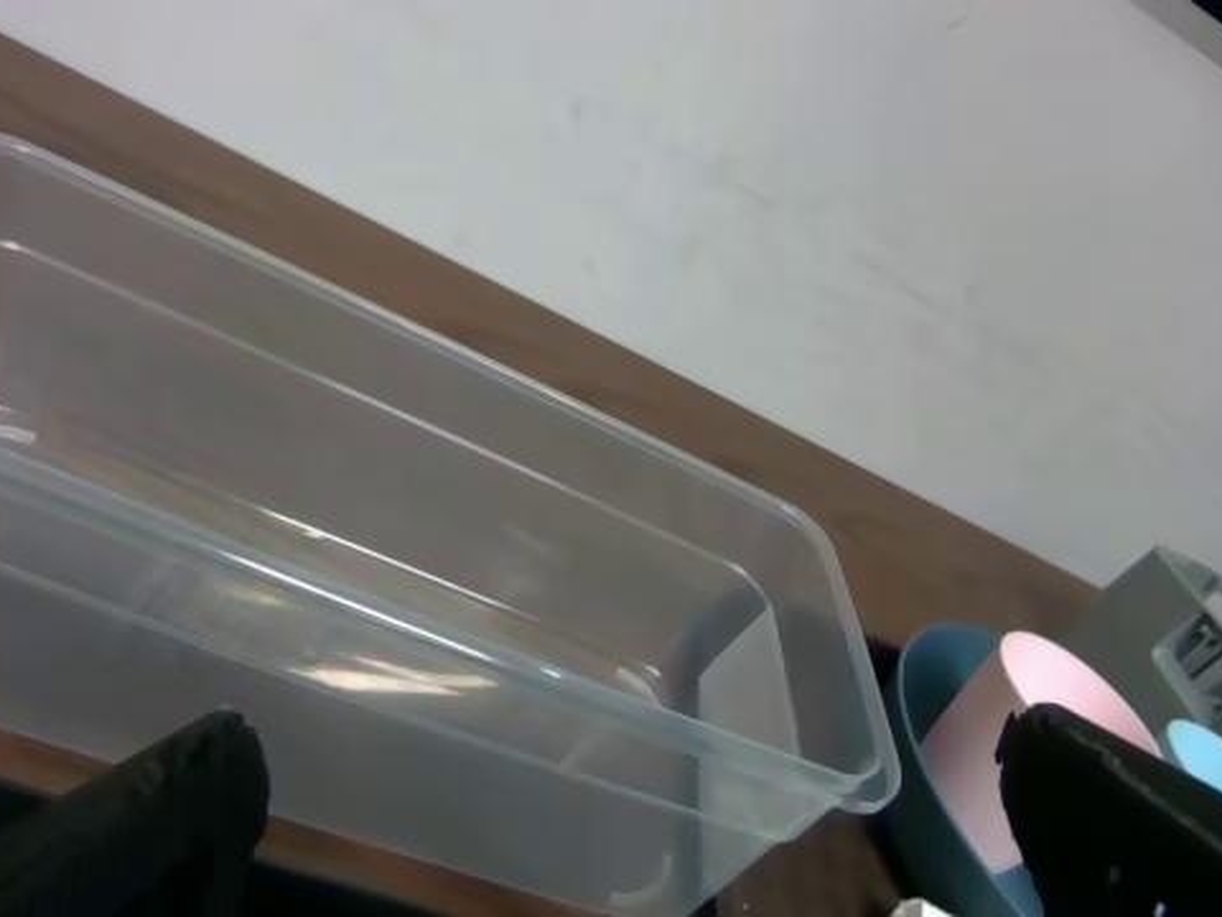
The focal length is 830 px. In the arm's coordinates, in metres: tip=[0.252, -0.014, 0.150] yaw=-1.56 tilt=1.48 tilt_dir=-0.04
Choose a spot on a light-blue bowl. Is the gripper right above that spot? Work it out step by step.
Light-blue bowl: pixel (1200, 752)
Where the gripper would land: below the image
Error right in the image ≈ 0.335 m
Error up in the image ≈ 0.177 m
Image right, in the arm's axes = (cos(yaw), sin(yaw)) = (cos(-1.56), sin(-1.56)) = (0.011, -1.000)
Image up, in the arm's axes = (-sin(yaw), cos(yaw)) = (1.000, 0.011)
Move = error right · image right + error up · image up = 0.335 · (0.011, -1.000) + 0.177 · (1.000, 0.011) = (0.181, -0.333) m
Target = tip + move = (0.252, -0.014) + (0.181, -0.333) = (0.433, -0.347) m
Distance to move = √(0.181² + (-0.333)²) = 0.379 m
Lined up (within 0.02 m)? 0.379 ≥ 0.02, so no
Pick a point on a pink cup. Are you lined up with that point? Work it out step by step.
Pink cup: pixel (963, 747)
Where the gripper would land: below the image
Error right in the image ≈ 0.214 m
Error up in the image ≈ 0.156 m
Image right, in the arm's axes = (cos(yaw), sin(yaw)) = (cos(-1.56), sin(-1.56)) = (0.011, -1.000)
Image up, in the arm's axes = (-sin(yaw), cos(yaw)) = (1.000, 0.011)
Move = error right · image right + error up · image up = 0.214 · (0.011, -1.000) + 0.156 · (1.000, 0.011) = (0.158, -0.212) m
Target = tip + move = (0.252, -0.014) + (0.158, -0.212) = (0.410, -0.226) m
Distance to move = √(0.158² + (-0.212)²) = 0.264 m
Lined up (within 0.02 m)? 0.264 ≥ 0.02, so no
